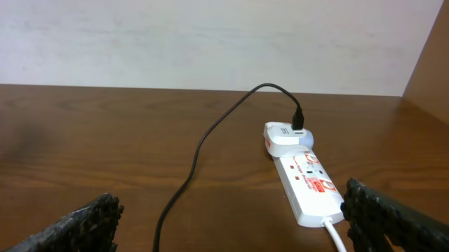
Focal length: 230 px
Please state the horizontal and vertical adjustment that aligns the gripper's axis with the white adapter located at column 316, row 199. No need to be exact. Right: 11 centimetres, down: 13 centimetres
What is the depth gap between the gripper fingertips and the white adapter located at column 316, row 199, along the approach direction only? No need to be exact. About 14 centimetres
